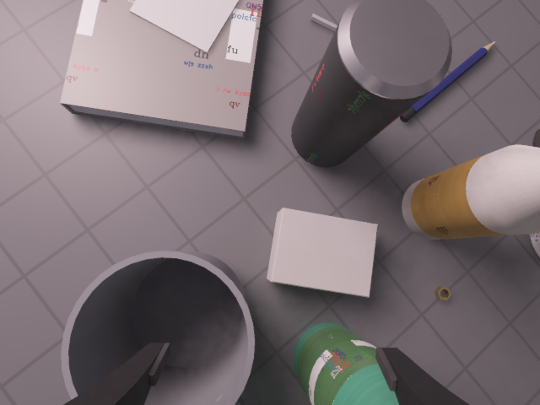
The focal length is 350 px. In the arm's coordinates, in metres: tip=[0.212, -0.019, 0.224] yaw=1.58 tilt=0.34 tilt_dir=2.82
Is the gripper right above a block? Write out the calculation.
Block: at (322, 252)
Where the gripper would land: (251, 298)
Offset right in the image ≈ 0.045 m
Offset up in the image ≈ 0.035 m
Image right, in the arm's axes = (cos(yaw), sin(yaw)) = (cos(1.58), sin(1.58)) = (-0.009, 1.000)
Image up, in the arm's axes = (-sin(yaw), cos(yaw)) = (-1.000, -0.009)
Move = offset right · image right + offset up · image up = 0.045 · (-0.009, 1.000) + 0.035 · (-1.000, -0.009) = (-0.035, 0.045) m
Goal = tip + move = (0.212, -0.019) + (-0.035, 0.045) = (0.177, 0.026) m
Length of the move = √((-0.035)² + 0.045²) = 0.057 m
Lined up (within 0.02 m)? 0.057 ≥ 0.02, so no
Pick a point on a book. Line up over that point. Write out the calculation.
Book: at (161, 71)
Where the gripper would land: (251, 298)
Offset right in the image ≈ -0.070 m
Offset up in the image ≈ 0.164 m
Image right, in the arm's axes = (cos(yaw), sin(yaw)) = (cos(1.58), sin(1.58)) = (-0.009, 1.000)
Image up, in the arm's axes = (-sin(yaw), cos(yaw)) = (-1.000, -0.009)
Move = offset right · image right + offset up · image up = -0.070 · (-0.009, 1.000) + 0.164 · (-1.000, -0.009) = (-0.163, -0.071) m
Goal = tip + move = (0.212, -0.019) + (-0.163, -0.071) = (0.049, -0.090) m
Length of the move = √((-0.163)² + (-0.071)²) = 0.178 m
Lined up already (within 0.02 m)? 0.178 ≥ 0.02, so no
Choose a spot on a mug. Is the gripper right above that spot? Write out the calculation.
Mug: at (163, 316)
Where the gripper would land: (251, 298)
Offset right in the image ≈ -0.062 m
Offset up in the image ≈ -0.012 m
Image right, in the arm's axes = (cos(yaw), sin(yaw)) = (cos(1.58), sin(1.58)) = (-0.009, 1.000)
Image up, in the arm's axes = (-sin(yaw), cos(yaw)) = (-1.000, -0.009)
Move = offset right · image right + offset up · image up = -0.062 · (-0.009, 1.000) + (-0.012) · (-1.000, -0.009) = (0.013, -0.062) m
Goal = tip + move = (0.212, -0.019) + (0.013, -0.062) = (0.225, -0.081) m
Length of the move = √(0.013² + (-0.062)²) = 0.063 m
Lined up (within 0.02 m)? 0.063 ≥ 0.02, so no
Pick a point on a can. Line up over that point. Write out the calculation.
Can: at (370, 77)
Where the gripper would land: (251, 298)
Offset right in the image ≈ 0.041 m
Offset up in the image ≈ 0.108 m
Image right, in the arm's axes = (cos(yaw), sin(yaw)) = (cos(1.58), sin(1.58)) = (-0.009, 1.000)
Image up, in the arm's axes = (-sin(yaw), cos(yaw)) = (-1.000, -0.009)
Move = offset right · image right + offset up · image up = 0.041 · (-0.009, 1.000) + 0.108 · (-1.000, -0.009) = (-0.108, 0.040) m
Goal = tip + move = (0.212, -0.019) + (-0.108, 0.040) = (0.104, 0.021) m
Length of the move = √((-0.108)² + 0.040²) = 0.115 m
Lined up already (within 0.02 m)? 0.115 ≥ 0.02, so no
